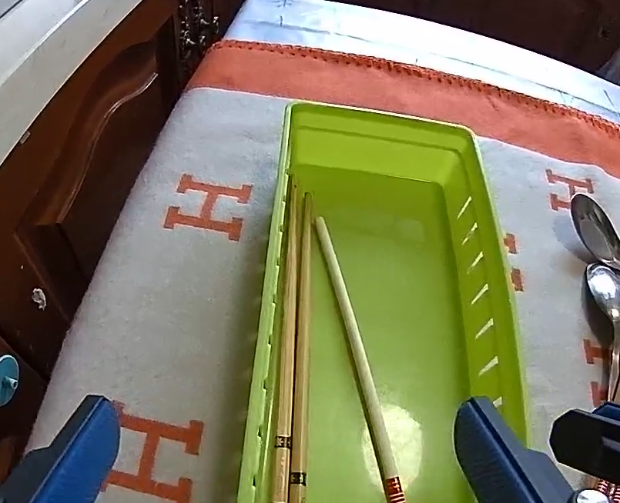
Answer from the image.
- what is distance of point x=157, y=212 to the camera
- Depth: 0.272 metres.
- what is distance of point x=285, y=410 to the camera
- Depth: 0.206 metres.
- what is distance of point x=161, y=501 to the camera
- Depth: 0.180 metres.
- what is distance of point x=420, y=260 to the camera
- Depth: 0.272 metres.
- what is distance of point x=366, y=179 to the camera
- Depth: 0.305 metres.
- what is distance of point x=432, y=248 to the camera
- Depth: 0.279 metres.
